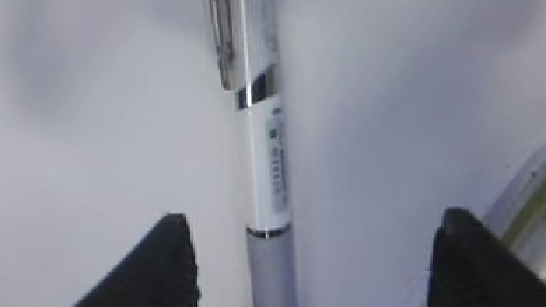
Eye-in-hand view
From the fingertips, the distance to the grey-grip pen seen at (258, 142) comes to 52 millimetres.
